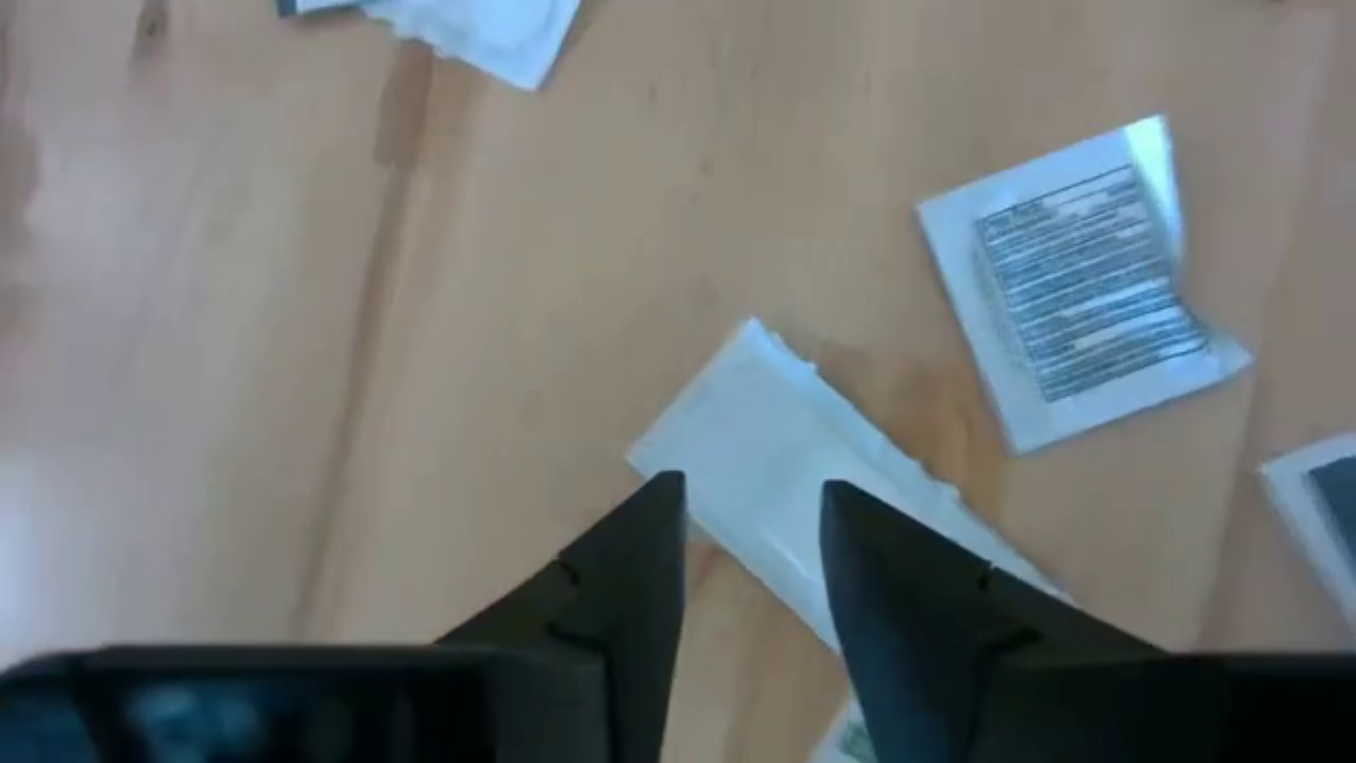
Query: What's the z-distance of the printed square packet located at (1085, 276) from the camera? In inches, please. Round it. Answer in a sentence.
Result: The depth of the printed square packet located at (1085, 276) is 5 inches.
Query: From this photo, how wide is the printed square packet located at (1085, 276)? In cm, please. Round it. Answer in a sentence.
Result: Side to side, the width of the printed square packet located at (1085, 276) is about 4 centimeters.
